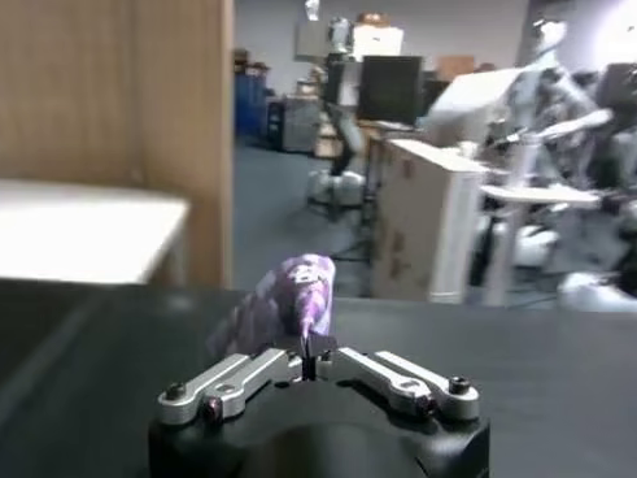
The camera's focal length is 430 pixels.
Measured from the camera, point x=118, y=312 is 0.58 meters away.
The distance from the camera to point x=462, y=151 is 1.89 meters.
The straight-line distance between point x=118, y=312 and point x=168, y=277 is 0.67 meters.
From the viewpoint of this photo, point x=441, y=294 is 1.48 meters away.
